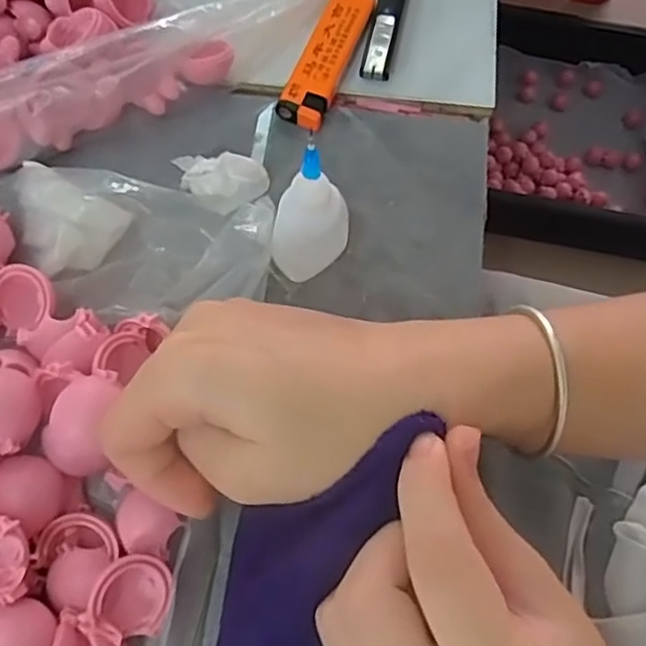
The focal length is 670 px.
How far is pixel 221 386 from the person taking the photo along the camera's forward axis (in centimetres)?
20.3

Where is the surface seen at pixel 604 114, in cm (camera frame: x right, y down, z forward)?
(52.7, -39.0, 122.6)

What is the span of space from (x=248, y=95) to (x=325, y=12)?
2.26 inches

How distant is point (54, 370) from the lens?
0.827 ft

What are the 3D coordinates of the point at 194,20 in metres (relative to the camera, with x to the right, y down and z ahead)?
(-0.059, -0.139, 0.302)

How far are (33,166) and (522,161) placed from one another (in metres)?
0.994

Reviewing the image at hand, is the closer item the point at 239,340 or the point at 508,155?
the point at 239,340

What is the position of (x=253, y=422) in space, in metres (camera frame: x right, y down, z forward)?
(-0.021, 0.030, 0.204)

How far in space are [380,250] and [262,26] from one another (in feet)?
0.408

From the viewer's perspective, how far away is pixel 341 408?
8.19 inches

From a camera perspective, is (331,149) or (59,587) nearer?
(59,587)

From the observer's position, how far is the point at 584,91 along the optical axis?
1.226m

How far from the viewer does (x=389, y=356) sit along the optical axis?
22.2 cm

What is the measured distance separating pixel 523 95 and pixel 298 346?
1152mm

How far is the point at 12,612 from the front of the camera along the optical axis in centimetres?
23.6

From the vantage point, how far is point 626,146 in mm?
1221

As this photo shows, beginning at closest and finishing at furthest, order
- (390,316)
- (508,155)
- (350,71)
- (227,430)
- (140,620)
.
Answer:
(227,430) → (140,620) → (390,316) → (350,71) → (508,155)

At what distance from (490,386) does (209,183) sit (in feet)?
0.502

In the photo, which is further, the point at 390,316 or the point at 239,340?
the point at 390,316

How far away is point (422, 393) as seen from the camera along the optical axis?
215 mm

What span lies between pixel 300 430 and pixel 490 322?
0.305 ft

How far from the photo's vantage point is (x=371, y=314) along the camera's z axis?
302mm

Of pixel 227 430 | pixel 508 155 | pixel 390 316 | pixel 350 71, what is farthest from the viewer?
pixel 508 155
